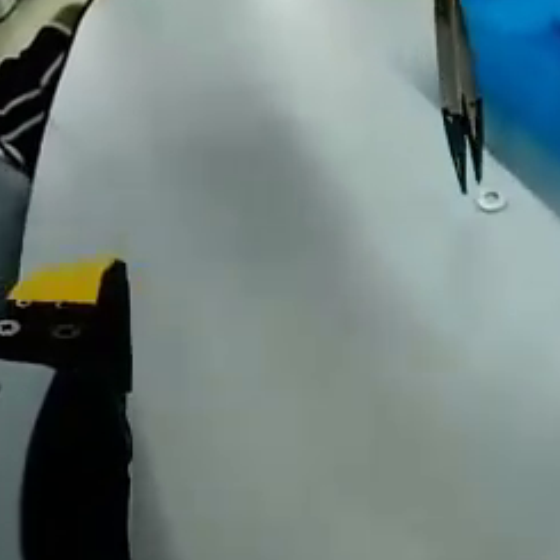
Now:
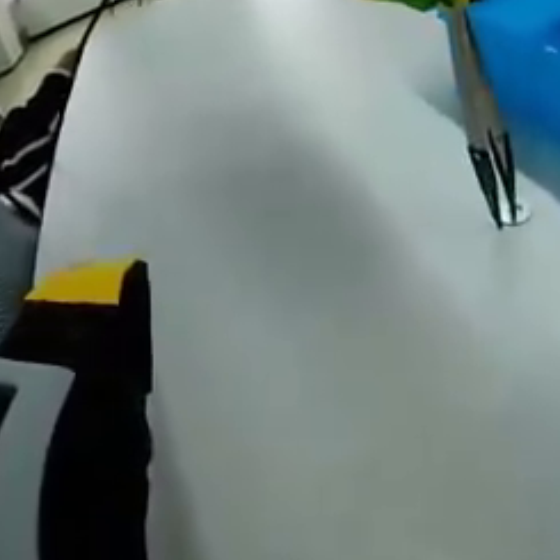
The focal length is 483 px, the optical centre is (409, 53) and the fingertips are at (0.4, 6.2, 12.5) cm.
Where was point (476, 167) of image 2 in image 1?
[448, 133]
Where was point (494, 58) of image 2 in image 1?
[482, 47]
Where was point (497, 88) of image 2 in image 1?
[479, 66]
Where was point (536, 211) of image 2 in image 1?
[509, 202]
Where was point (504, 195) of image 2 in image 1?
[470, 161]
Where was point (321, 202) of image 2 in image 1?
[300, 179]
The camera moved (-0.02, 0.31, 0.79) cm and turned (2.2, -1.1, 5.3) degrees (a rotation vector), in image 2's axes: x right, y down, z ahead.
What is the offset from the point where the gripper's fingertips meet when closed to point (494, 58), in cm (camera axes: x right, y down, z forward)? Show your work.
In image 1: (482, 47)
Lens distortion: small
Without the rotation = (482, 47) rotated by (-2.2, 1.1, -5.3) degrees = (491, 58)
Disparity in x = 491 - 494 = -3 px, too small to triangulate
Depth ≈ 26.2 cm
Right of the camera = (x - centre x) * depth / focal length = (494 - 409) * 26.2 / 483 = 4.6 cm
Down from the camera = (y - centre y) * depth / focal length = (58 - 53) * 26.2 / 483 = 0.3 cm
Offset = (right, down, depth) - fingertips = (4.6, 0.3, 26.2) - (0.4, 6.2, 12.5) = (4.2, -5.9, 13.7) cm
Between the fingers? no
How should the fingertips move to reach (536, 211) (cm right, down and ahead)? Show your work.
In image 1: (509, 202)
Lens distortion: too large to triangulate
Depth ≈ 20.0 cm
Right of the camera ≈ 5.6 cm
Down from the camera ≈ 7.0 cm
Offset = (right, down, depth) - fingertips = (5.6, 7.0, 20.0) - (0.4, 6.2, 12.5) = (5.2, 0.8, 7.5) cm
Between the fingers? no
